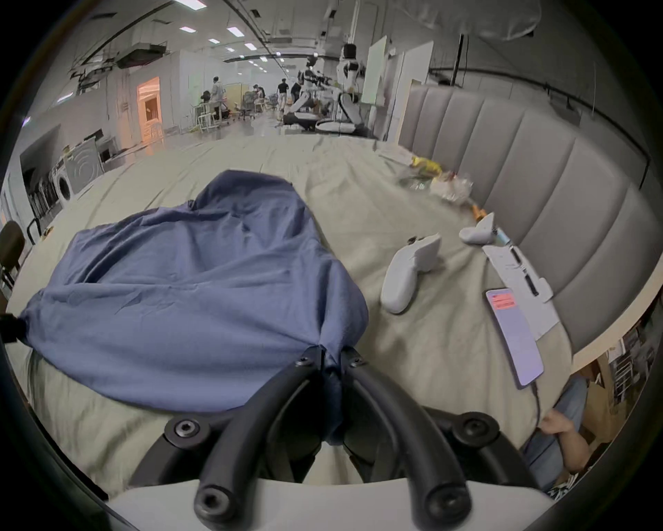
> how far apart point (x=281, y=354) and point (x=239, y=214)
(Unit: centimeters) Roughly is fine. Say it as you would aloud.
Twenty-three centimetres
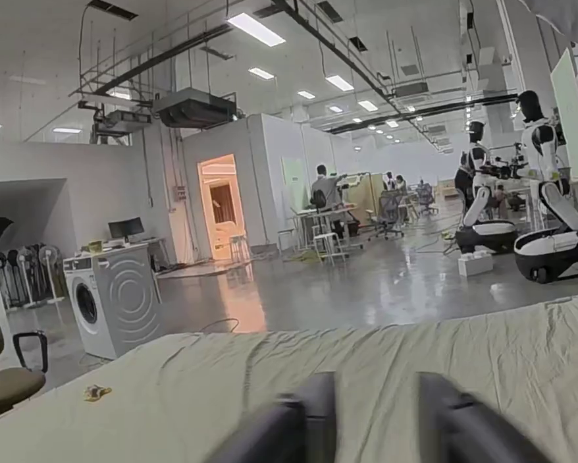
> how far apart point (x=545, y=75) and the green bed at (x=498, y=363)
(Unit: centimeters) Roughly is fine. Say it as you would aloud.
Five hundred ninety centimetres
